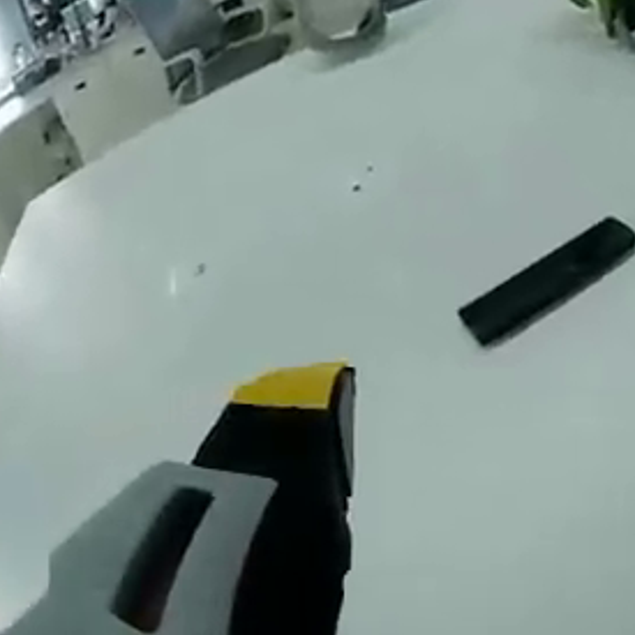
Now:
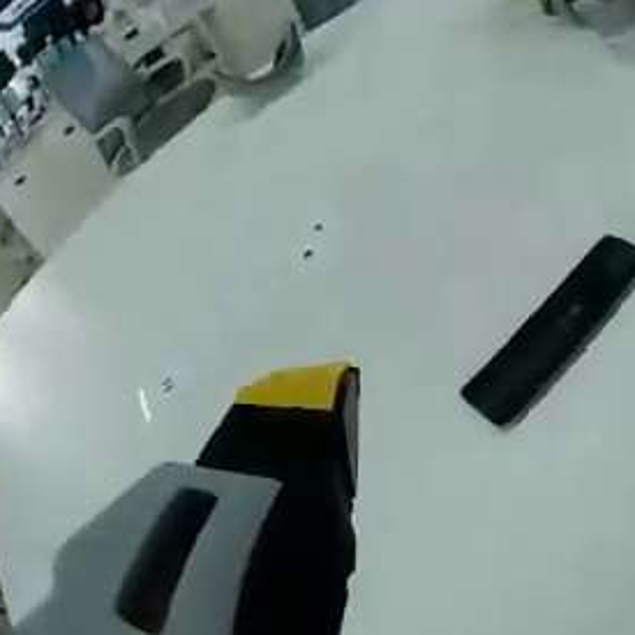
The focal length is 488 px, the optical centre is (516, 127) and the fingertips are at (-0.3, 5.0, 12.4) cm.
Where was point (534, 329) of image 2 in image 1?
[531, 275]
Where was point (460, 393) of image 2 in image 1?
[457, 313]
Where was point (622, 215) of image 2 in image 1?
[627, 202]
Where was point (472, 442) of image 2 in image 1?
[457, 357]
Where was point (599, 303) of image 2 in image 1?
[590, 267]
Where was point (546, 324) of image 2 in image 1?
[541, 273]
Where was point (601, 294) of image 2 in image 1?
[593, 261]
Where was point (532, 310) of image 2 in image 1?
[533, 262]
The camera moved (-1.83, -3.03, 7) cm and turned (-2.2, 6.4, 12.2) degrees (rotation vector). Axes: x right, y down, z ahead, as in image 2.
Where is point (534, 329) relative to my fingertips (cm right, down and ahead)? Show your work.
Match in image 1: (531, 275)
Lens distortion: too large to triangulate
Depth ~ 29.6 cm
Right of the camera ~ 1.2 cm
Down from the camera ~ 13.0 cm
From the fingertips = (right, down, depth) - fingertips = (1.2, 13.0, 29.6) - (-0.3, 5.0, 12.4) = (1.5, 8.0, 17.2) cm
If I closed now, would that point be between the fingertips? no
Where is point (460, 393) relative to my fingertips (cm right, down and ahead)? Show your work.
Match in image 1: (457, 313)
Lens distortion: too large to triangulate
Depth ~ 27.2 cm
Right of the camera ~ -3.5 cm
Down from the camera ~ 16.6 cm
From the fingertips = (right, down, depth) - fingertips = (-3.5, 16.6, 27.2) - (-0.3, 5.0, 12.4) = (-3.2, 11.6, 14.8) cm
If I closed now, would that point be between the fingertips? no
